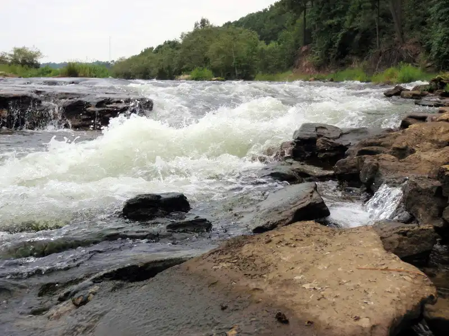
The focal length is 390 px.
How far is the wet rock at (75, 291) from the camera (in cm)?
249.6
